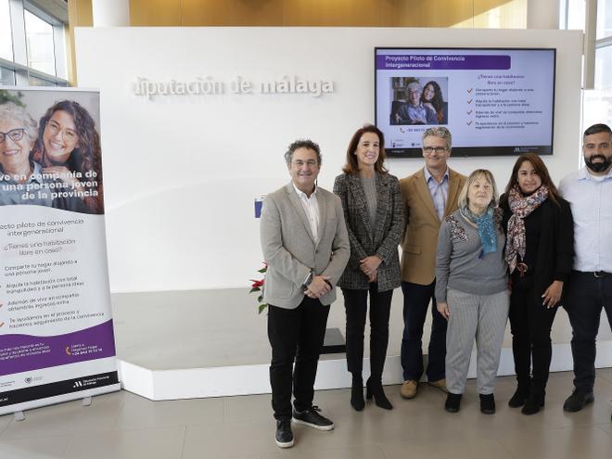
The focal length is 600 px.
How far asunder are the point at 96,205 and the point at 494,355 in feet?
8.12

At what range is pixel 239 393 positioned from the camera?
148 inches

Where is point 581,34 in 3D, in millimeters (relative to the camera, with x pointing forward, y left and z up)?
(5921, -2758, 1947)

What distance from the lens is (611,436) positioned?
3.10 meters

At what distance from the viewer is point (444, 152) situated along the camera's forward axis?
334 cm

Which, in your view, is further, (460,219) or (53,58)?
(53,58)

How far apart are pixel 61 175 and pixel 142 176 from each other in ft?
7.34

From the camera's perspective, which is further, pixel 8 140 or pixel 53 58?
pixel 53 58

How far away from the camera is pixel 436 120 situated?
583 centimetres

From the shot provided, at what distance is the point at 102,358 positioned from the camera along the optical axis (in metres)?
3.78

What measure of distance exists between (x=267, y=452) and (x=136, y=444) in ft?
2.28

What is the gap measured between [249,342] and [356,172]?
1.58 m

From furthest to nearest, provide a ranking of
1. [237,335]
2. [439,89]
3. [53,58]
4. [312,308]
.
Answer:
[53,58] → [439,89] → [237,335] → [312,308]

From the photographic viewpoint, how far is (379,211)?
328cm

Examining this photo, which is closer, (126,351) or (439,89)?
(126,351)

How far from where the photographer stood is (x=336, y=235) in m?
3.09

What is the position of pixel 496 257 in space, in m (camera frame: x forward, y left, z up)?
(3.20, -1.02, -0.15)

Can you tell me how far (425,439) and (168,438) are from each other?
1.35m

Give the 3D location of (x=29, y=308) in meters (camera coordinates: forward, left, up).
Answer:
(3.57, 1.60, -0.46)

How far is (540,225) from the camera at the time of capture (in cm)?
313

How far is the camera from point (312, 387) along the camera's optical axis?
10.7 feet

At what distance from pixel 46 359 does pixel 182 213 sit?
2469 millimetres

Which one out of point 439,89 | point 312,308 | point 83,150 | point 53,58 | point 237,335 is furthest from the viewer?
point 53,58
